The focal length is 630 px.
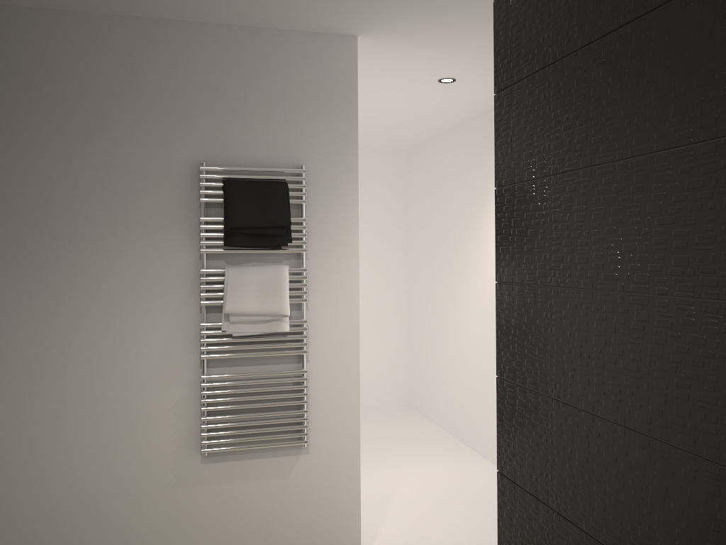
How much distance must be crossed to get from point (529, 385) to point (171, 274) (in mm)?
1687

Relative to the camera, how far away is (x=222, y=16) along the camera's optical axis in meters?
2.73

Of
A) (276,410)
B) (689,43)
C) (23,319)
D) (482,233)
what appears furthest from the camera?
(482,233)

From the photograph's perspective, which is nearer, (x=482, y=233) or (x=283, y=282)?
(x=283, y=282)

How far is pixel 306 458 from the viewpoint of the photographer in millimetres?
2901

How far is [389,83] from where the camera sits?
381 centimetres

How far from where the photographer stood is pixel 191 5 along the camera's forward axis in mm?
2605

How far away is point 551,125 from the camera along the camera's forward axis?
158 centimetres

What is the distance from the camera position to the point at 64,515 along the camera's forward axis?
2.63m

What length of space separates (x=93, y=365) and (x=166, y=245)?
1.92 feet

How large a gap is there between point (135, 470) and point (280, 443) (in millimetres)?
626

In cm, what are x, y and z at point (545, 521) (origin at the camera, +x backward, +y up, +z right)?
(-162, -69, 47)

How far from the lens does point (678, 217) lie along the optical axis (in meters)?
1.17

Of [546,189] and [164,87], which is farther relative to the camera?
[164,87]

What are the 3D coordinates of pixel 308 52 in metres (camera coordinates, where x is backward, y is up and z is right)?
(-2.92, 0.93, -0.25)

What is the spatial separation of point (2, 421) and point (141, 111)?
55.5 inches

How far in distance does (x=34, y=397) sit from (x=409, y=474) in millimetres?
2541

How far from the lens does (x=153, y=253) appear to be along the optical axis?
108 inches

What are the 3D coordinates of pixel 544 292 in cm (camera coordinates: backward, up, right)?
(-161, -10, 47)

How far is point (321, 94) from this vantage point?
2931mm

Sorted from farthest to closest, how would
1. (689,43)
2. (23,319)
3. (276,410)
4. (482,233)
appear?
1. (482,233)
2. (276,410)
3. (23,319)
4. (689,43)

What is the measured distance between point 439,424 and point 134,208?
3605mm

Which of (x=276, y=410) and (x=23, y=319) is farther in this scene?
(x=276, y=410)
